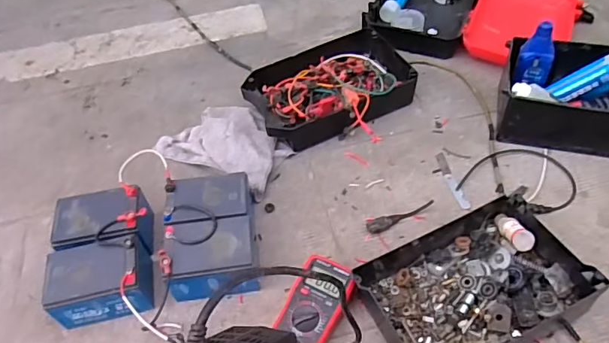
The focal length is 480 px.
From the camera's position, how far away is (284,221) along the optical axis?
3.058 ft

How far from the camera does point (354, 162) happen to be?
1011 mm

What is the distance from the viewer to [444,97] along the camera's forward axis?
1121mm

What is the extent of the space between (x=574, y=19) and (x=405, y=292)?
89.8 centimetres

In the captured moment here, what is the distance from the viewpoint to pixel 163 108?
1.173m

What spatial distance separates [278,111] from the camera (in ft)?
3.497

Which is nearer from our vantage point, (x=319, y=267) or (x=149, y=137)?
(x=319, y=267)

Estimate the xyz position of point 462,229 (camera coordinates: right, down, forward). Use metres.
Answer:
(0.284, 0.104, 0.856)

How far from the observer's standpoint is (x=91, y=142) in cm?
111.2

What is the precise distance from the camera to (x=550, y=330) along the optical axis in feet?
2.473

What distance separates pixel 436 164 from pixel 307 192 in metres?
0.276

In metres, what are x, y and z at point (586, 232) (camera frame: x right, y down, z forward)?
(0.509, 0.109, 0.864)

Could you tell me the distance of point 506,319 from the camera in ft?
2.424

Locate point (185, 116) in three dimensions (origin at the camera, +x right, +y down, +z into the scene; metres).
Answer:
(-0.284, -0.130, 1.148)

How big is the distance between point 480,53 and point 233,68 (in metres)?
0.615

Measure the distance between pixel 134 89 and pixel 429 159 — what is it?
2.482 feet

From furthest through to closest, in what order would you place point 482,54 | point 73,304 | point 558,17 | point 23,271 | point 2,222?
point 558,17, point 482,54, point 2,222, point 23,271, point 73,304

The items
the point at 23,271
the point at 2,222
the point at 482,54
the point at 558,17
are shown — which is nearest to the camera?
the point at 23,271

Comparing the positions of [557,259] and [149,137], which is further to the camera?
[149,137]

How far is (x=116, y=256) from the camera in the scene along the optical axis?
797 millimetres

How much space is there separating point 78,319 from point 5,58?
36.11 inches

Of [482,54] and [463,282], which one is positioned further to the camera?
[482,54]

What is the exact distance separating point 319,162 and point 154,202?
35.0 cm
